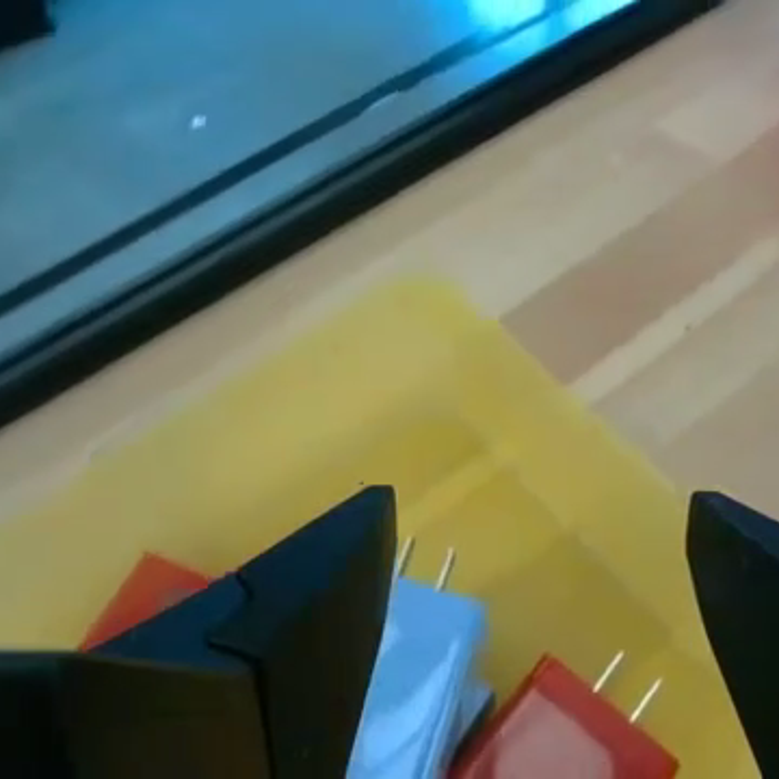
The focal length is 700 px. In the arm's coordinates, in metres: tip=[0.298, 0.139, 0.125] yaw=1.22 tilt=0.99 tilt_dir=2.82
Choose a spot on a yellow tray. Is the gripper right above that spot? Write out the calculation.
Yellow tray: pixel (295, 466)
Spot straight below the gripper: (529, 691)
Offset right in the picture ≈ -0.086 m
Offset up in the picture ≈ 0.091 m
Picture right, in the arm's axes = (cos(yaw), sin(yaw)) = (cos(1.22), sin(1.22)) = (0.344, 0.939)
Picture up, in the arm's axes = (-sin(yaw), cos(yaw)) = (-0.939, 0.344)
Move = offset right · picture right + offset up · picture up = -0.086 · (0.344, 0.939) + 0.091 · (-0.939, 0.344) = (-0.115, -0.049) m
Goal = tip + move = (0.298, 0.139) + (-0.115, -0.049) = (0.183, 0.090) m
Distance to move = √((-0.115)² + (-0.049)²) = 0.125 m
Lined up (within 0.02 m)? 0.125 ≥ 0.02, so no
